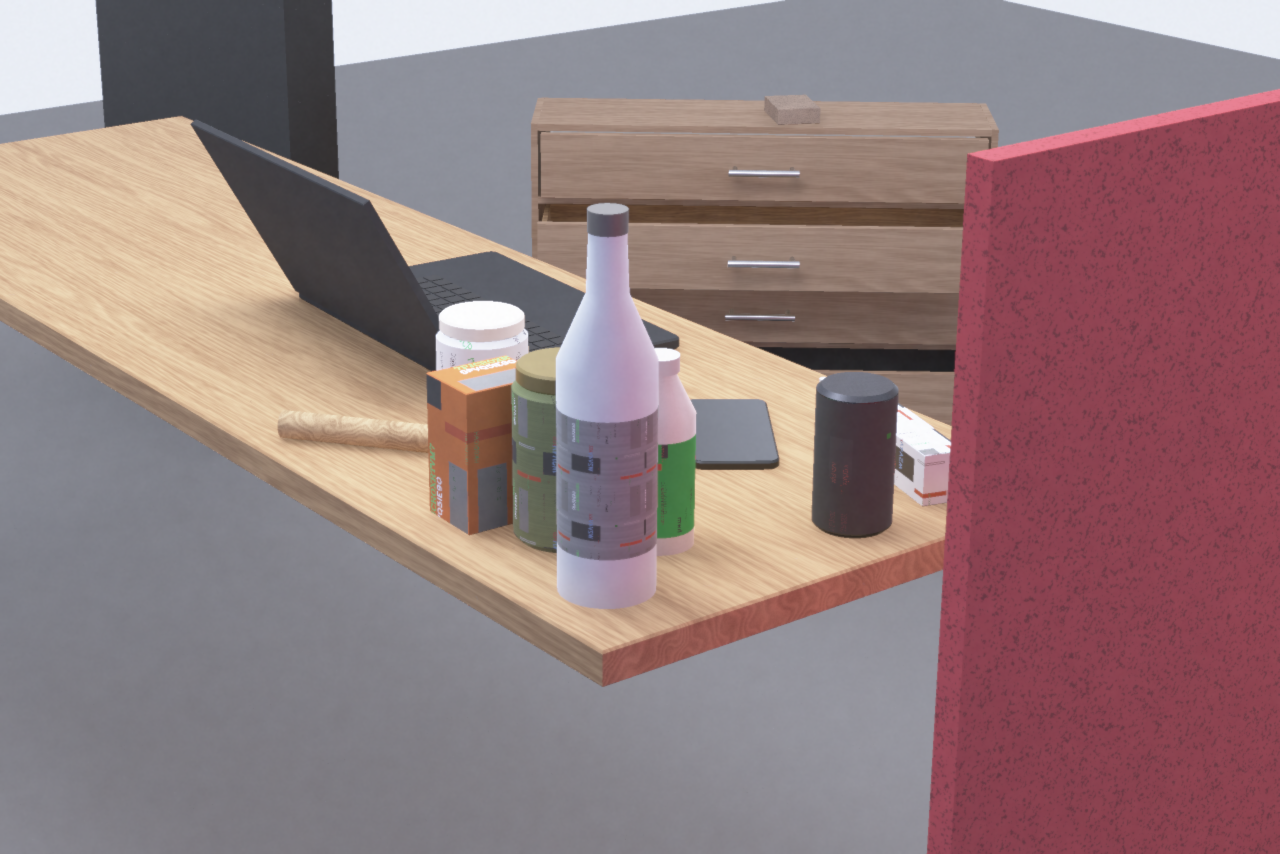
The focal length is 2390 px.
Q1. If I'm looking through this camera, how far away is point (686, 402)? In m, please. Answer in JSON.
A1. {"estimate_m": 1.87}

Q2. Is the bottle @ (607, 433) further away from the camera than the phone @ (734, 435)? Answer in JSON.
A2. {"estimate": false}

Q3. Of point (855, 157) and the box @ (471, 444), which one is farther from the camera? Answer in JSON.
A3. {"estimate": "point (855, 157)"}

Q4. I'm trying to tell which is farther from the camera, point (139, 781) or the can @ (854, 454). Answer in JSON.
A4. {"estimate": "point (139, 781)"}

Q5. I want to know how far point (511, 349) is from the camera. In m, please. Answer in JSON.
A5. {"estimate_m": 2.14}

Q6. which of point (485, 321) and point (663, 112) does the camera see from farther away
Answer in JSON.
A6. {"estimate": "point (663, 112)"}

